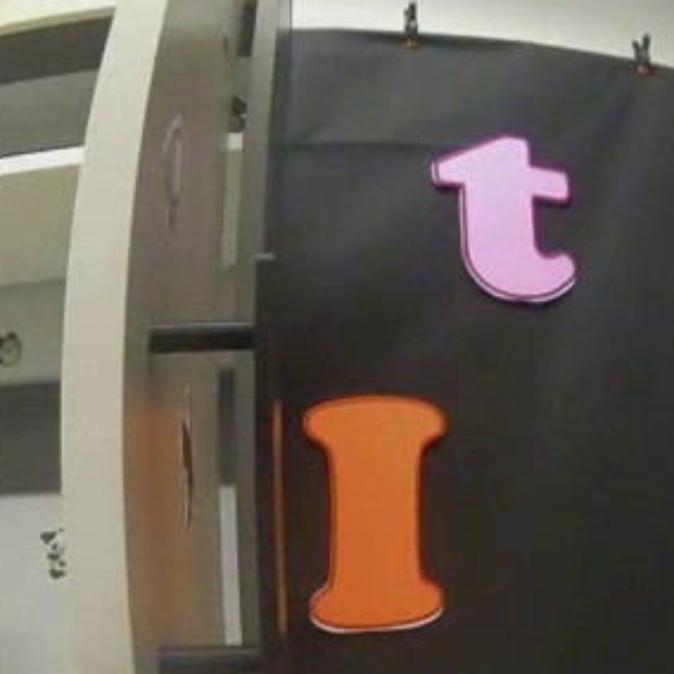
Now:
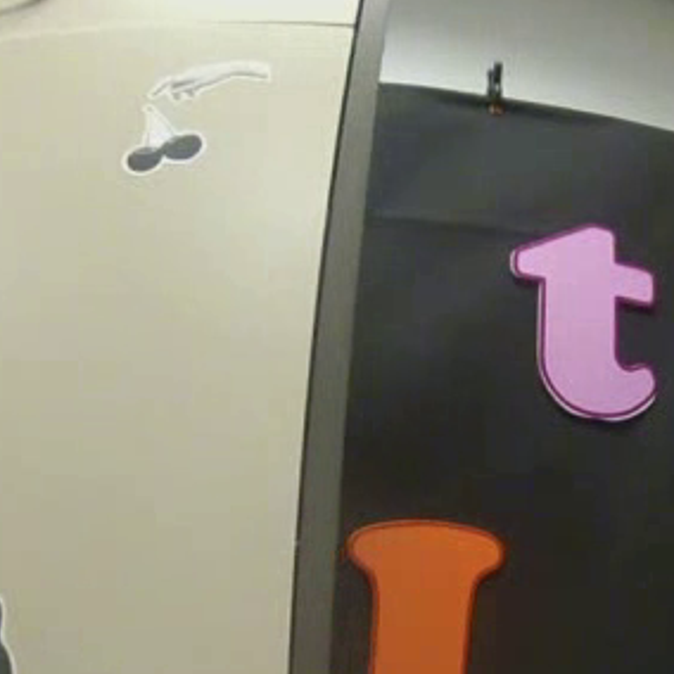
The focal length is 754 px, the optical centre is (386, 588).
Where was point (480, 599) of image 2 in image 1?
[427, 465]
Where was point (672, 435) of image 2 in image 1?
[595, 313]
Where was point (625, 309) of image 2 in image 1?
[542, 206]
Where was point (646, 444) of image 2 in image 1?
[571, 322]
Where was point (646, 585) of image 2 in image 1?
[581, 449]
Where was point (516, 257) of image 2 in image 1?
[437, 167]
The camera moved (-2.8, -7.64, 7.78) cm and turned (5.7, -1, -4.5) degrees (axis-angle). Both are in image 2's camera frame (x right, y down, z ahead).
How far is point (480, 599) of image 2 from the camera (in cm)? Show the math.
Match in image 1: (427, 465)
Lens distortion: too large to triangulate
Depth by eye ≈ 76.3 cm
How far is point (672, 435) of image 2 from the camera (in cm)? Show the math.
Match in image 1: (595, 313)
Lens distortion: too large to triangulate
Depth by eye ≈ 79.5 cm
